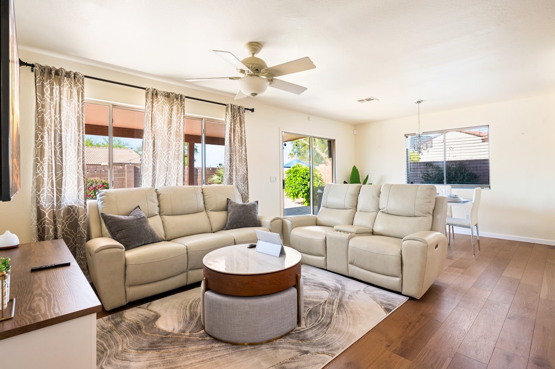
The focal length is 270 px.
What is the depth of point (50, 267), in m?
1.528
